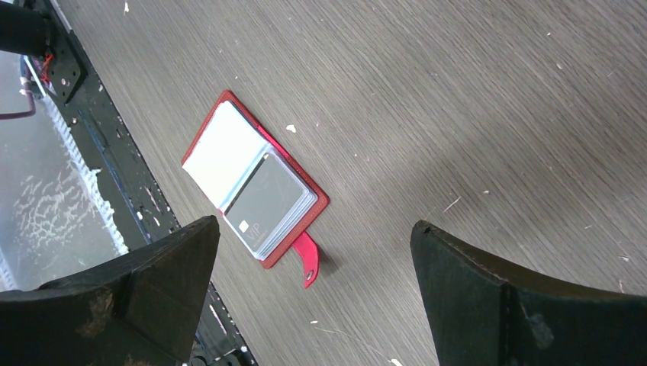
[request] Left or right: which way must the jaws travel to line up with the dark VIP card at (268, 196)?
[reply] Left
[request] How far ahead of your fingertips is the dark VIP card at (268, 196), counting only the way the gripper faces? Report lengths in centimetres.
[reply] 11.0 cm
